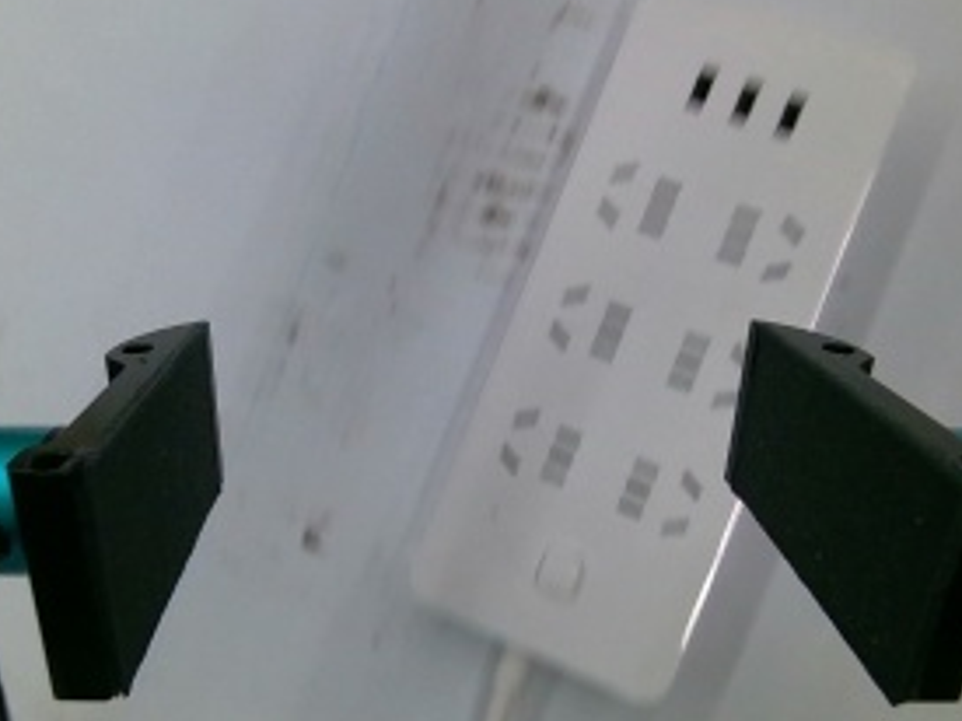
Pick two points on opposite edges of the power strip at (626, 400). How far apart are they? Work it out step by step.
Real size ≈ 21.0 cm
Edges: (526, 649), (780, 23)
Size in pixels = √((780 - 526)² + (649 - 23)²) = 676 px
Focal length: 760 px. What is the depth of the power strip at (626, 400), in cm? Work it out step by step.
Depth = focal length · real size / size in pixels = 760 · 21.0 / 676 = 23.6 cm
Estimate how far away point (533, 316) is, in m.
0.24
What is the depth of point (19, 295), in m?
0.31
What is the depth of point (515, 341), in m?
0.24
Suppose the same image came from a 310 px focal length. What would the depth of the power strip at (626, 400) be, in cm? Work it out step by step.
Depth = focal length · real size / size in pixels = 310 · 21.0 / 676 = 9.6 cm
